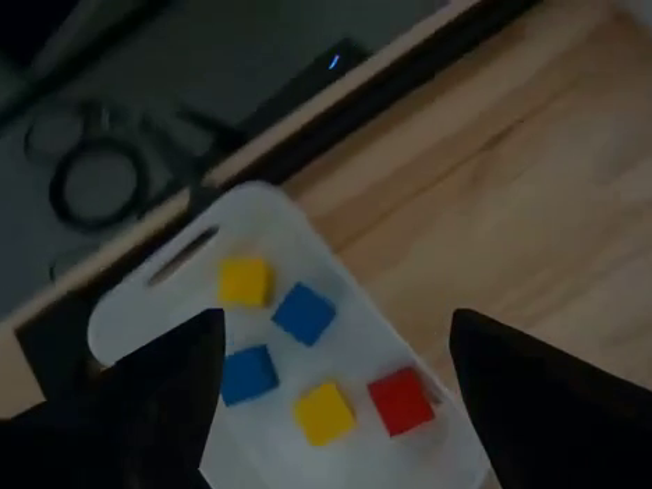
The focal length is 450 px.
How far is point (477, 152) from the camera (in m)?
0.315
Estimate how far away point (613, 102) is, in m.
0.305
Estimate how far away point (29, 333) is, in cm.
32.2
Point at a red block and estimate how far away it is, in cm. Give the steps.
Location: (399, 390)
Edges: (389, 374), (413, 426)
Apparent span = √((413 - 389)² + (426 - 374)²) = 57 px
Real span ≈ 3.3 cm
Depth = focal length × real span / apparent span = 450 × 3.3 / 57 = 26.1 cm
